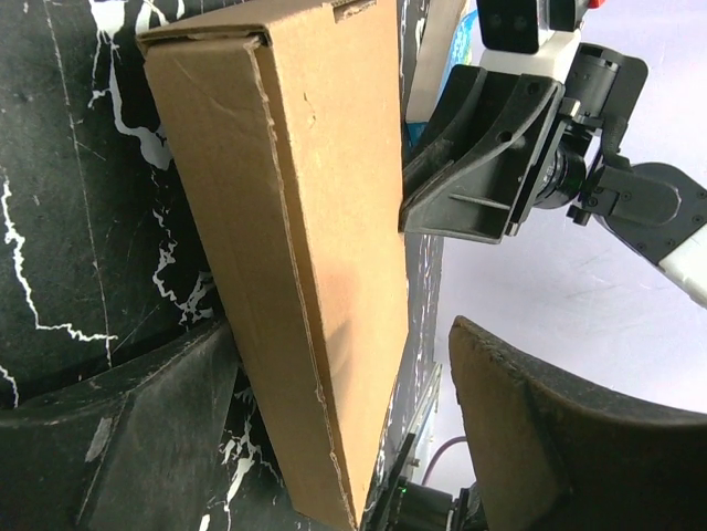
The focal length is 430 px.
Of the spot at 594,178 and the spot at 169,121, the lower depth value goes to the spot at 169,121.
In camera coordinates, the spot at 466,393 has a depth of 124 millimeters.
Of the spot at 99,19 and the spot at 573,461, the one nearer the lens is the spot at 573,461.
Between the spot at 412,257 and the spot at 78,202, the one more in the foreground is the spot at 78,202.
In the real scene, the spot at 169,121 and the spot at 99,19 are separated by 27 millimeters, point to point.
